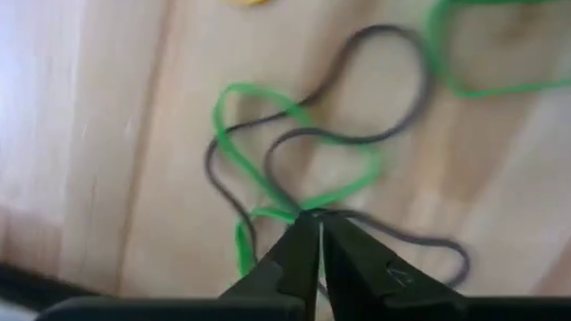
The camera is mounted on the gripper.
- Using depth, how far is pixel (184, 139) from pixel (98, 75) (centimeters)? Roughly is fine.
= 4
- distance from pixel (450, 78) to pixel (489, 203) (centimeters)? Roughly is fine.
= 6
- How far does pixel (98, 75) lie from the point of view of this shot (centimeters)? Roughly is fine.
= 14
- At what distance from the camera does pixel (398, 169) appear (centimeters)? Roughly is fine.
= 14
- I'm wondering how far pixel (398, 169) is from pixel (444, 104). [centimeters] Roughly is fine.
= 3
- Camera-to-pixel (184, 139) range (centimeters)? Roughly is fine.
= 15
- More than 6 centimetres between the camera and pixel (467, 190)? Write 1 for yes and 0 for no.
= 1
